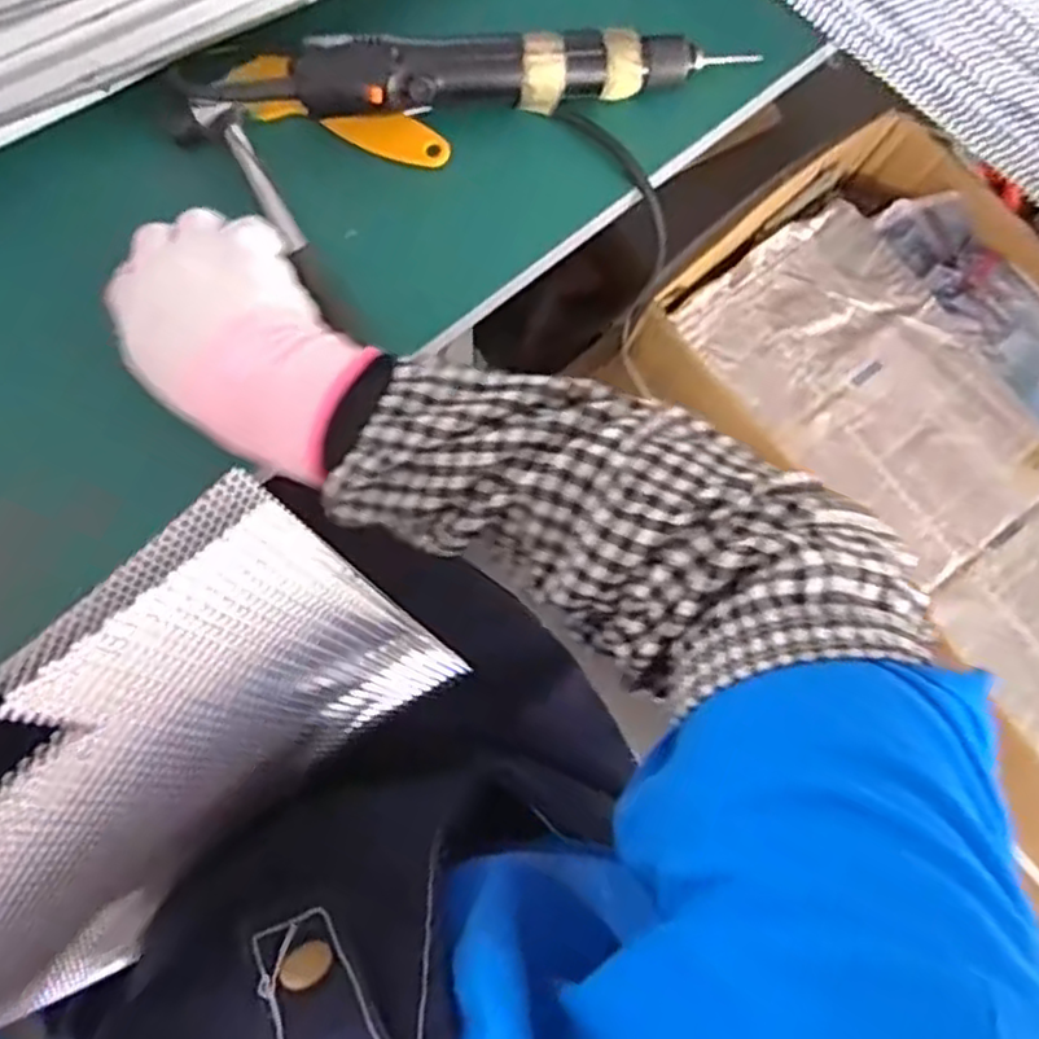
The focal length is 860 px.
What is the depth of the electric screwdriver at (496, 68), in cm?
47.1
